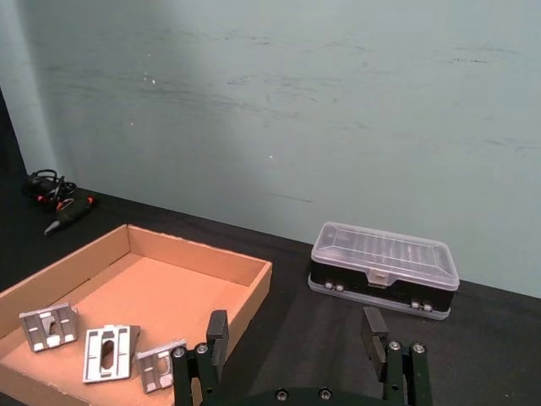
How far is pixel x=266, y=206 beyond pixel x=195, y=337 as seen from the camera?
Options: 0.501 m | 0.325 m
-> 0.501 m
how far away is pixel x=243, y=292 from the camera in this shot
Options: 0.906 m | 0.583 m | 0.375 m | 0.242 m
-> 0.375 m
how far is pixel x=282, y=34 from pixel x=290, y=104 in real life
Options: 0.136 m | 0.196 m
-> 0.136 m
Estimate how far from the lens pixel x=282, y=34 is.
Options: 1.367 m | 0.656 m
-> 0.656 m
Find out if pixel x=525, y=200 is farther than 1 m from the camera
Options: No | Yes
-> No
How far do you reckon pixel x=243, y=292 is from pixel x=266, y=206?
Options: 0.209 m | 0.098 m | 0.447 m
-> 0.447 m
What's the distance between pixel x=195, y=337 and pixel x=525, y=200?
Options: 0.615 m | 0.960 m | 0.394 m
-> 0.615 m
